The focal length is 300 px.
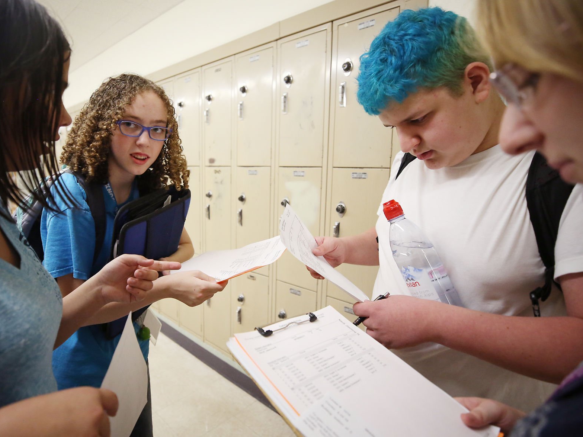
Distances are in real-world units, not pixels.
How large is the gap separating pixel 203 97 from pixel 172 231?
1.85 m

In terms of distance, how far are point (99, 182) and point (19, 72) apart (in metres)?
0.63

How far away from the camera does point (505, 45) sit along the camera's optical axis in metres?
0.35

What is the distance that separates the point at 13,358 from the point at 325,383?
1.74 ft

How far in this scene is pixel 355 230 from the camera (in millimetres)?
1852

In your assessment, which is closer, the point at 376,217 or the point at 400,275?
the point at 400,275

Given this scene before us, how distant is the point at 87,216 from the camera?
36.6 inches

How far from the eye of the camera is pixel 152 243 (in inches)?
42.3

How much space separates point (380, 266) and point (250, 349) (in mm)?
559

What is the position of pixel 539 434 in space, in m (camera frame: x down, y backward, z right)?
(0.23, -0.33, 0.26)

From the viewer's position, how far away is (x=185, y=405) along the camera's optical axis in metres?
2.08

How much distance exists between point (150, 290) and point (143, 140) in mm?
556

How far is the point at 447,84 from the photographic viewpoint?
0.79 metres

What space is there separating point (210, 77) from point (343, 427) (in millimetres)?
2663

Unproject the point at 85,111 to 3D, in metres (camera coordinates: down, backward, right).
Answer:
(-0.41, -1.11, -0.79)

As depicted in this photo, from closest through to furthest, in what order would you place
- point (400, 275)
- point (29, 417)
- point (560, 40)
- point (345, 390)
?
1. point (560, 40)
2. point (29, 417)
3. point (345, 390)
4. point (400, 275)

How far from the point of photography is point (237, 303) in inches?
99.4

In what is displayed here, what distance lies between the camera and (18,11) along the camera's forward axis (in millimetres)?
450

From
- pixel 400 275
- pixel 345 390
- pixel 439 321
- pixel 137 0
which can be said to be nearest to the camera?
pixel 345 390

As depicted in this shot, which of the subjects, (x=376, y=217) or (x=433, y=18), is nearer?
(x=433, y=18)

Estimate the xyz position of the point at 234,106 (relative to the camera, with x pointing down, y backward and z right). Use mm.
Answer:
(-899, -2387, -458)

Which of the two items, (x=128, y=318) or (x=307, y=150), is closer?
(x=128, y=318)

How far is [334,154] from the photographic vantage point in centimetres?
191
